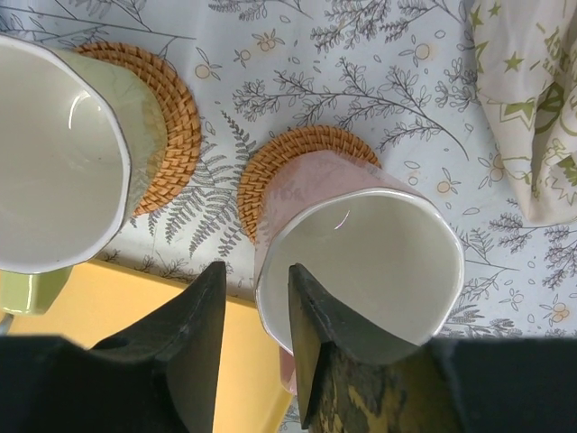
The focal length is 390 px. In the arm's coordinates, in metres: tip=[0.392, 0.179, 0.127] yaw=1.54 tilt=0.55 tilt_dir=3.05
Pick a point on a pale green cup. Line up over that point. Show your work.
Pale green cup: pixel (9, 144)
Spot straight below the gripper: (252, 193)
Gap right in the image ≈ -0.109 m
Gap up in the image ≈ 0.043 m
Image right, in the arm's axes = (cos(yaw), sin(yaw)) = (cos(1.54), sin(1.54)) = (0.031, 1.000)
Image up, in the arm's axes = (-sin(yaw), cos(yaw)) = (-1.000, 0.031)
Move = gap right × image right + gap up × image up = -0.109 × (0.031, 1.000) + 0.043 × (-1.000, 0.031) = (-0.046, -0.108) m
New position = tip + move = (0.392, 0.179) + (-0.046, -0.108) = (0.346, 0.071) m
Length of the move = √((-0.046)² + (-0.108)²) = 0.117 m
Lined up to begin with (within 0.02 m)? 0.117 ≥ 0.02, so no
